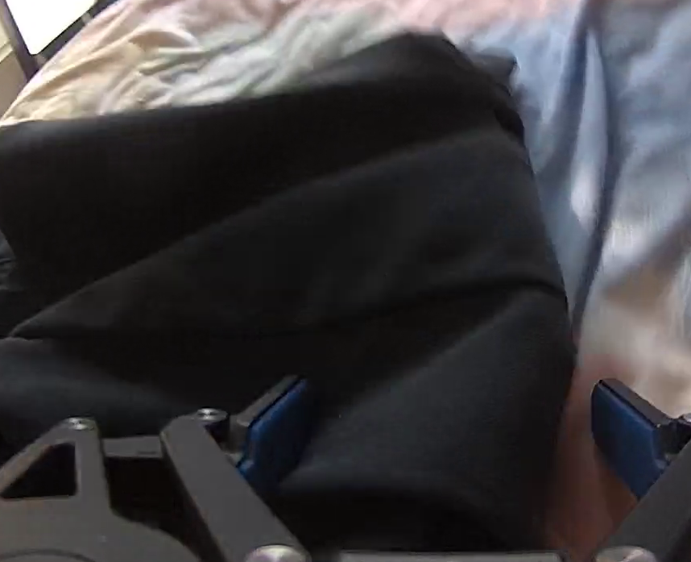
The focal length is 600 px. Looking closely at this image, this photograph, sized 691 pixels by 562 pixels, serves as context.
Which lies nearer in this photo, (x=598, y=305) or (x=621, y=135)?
(x=598, y=305)

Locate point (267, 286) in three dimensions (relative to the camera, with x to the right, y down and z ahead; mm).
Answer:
(-22, 2, 165)

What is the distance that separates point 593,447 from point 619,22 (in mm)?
247

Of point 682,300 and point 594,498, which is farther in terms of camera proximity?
point 682,300

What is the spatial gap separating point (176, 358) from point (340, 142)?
0.264 feet

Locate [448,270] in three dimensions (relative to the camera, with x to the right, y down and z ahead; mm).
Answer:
(26, -3, 150)

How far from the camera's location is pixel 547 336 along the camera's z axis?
0.134m

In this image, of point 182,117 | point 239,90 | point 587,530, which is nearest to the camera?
point 587,530

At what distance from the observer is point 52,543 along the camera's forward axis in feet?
0.197

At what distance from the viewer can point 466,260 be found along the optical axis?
0.493 ft

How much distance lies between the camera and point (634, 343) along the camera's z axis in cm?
16.5

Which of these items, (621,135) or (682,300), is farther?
(621,135)

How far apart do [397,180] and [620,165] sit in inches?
4.15

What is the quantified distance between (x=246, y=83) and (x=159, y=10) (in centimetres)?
23.6

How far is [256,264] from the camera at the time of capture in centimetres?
16.7

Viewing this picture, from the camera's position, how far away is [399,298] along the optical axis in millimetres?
152

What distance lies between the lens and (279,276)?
0.165 m

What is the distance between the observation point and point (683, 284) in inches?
6.69

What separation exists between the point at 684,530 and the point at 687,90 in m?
0.234

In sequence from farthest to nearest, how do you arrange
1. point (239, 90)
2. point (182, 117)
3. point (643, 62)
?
point (239, 90)
point (643, 62)
point (182, 117)

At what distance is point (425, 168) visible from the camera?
168 millimetres

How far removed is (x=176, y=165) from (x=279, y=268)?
0.065 m

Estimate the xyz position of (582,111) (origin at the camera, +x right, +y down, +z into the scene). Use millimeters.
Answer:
(103, -75, 243)
